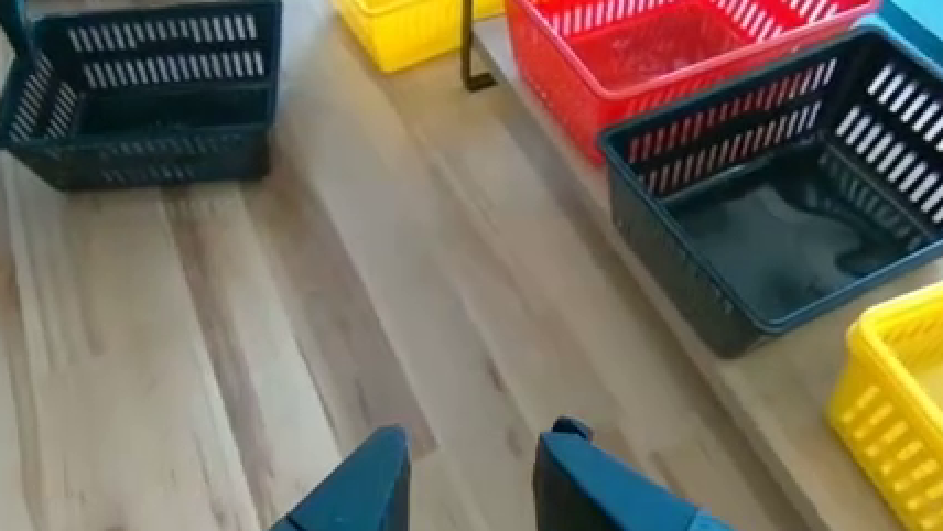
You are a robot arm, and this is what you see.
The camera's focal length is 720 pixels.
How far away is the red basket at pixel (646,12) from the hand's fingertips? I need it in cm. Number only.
41.0
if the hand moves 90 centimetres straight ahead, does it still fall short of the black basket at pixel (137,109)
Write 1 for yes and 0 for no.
0
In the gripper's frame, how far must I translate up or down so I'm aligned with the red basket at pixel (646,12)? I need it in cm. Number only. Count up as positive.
8.7
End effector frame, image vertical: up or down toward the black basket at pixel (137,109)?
up
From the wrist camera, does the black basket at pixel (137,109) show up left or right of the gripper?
left
